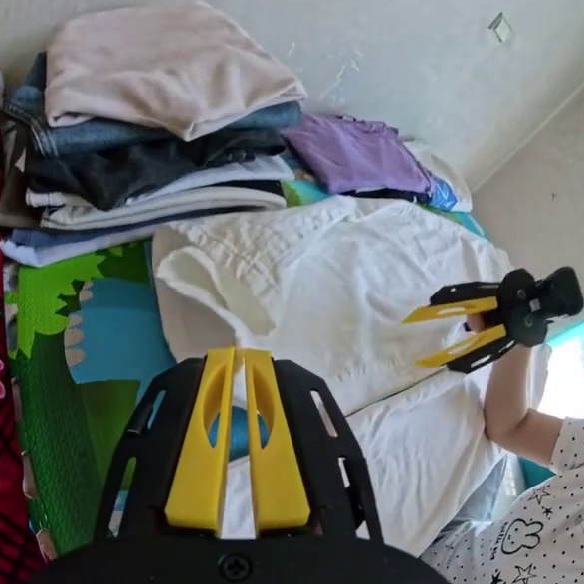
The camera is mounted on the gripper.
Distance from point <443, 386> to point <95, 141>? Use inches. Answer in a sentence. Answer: The straight-line distance between point <95, 141> and point <443, 386> is 25.8 in.
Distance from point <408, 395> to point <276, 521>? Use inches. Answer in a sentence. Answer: The straight-line distance between point <276, 521> and point <408, 395> is 17.7 in.
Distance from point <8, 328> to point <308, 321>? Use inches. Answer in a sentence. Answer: The straight-line distance between point <308, 321> and point <8, 328> is 17.5 in.
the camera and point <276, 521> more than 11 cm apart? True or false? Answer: False.
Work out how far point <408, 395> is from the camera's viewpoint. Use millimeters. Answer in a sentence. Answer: The camera is separated from point <408, 395> by 437 mm.
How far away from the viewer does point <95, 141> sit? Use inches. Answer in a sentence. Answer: Seen from the camera, point <95, 141> lies at a depth of 10.3 in.
